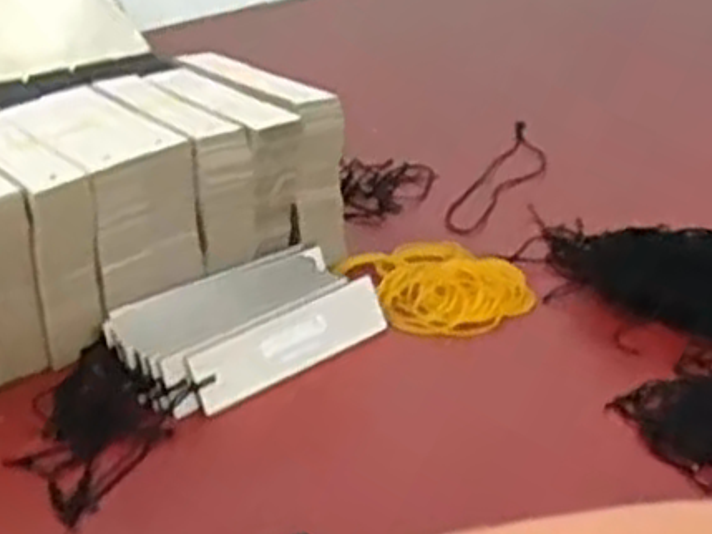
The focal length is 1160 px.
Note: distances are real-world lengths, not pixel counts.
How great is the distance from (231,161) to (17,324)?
0.149 m

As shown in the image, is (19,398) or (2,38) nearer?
(19,398)

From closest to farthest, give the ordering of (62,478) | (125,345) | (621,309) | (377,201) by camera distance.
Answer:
(62,478)
(125,345)
(621,309)
(377,201)

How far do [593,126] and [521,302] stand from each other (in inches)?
16.04

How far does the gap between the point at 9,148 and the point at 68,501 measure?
0.217m

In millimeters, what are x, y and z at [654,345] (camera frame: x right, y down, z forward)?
(160, 43, 642)

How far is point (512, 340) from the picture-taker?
2.216ft

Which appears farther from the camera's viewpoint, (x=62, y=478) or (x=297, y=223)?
(x=297, y=223)

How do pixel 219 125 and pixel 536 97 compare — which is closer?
pixel 219 125

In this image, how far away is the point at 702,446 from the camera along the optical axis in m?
0.550

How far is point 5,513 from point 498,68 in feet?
2.268

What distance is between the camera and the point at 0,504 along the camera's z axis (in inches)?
20.59

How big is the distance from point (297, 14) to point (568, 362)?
0.641m

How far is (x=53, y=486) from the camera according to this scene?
53.4 centimetres

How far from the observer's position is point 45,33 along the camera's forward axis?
1.002 metres

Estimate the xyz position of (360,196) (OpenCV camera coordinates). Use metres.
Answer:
(0.003, -0.050, 0.833)

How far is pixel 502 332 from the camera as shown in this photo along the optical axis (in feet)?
2.224

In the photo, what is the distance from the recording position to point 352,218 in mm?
808

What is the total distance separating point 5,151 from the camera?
0.631 meters

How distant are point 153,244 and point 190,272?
3.2cm

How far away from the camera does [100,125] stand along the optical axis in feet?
2.186

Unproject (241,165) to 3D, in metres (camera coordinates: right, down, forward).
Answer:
(-0.065, -0.057, 0.656)

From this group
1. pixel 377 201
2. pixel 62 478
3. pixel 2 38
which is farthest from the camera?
pixel 2 38
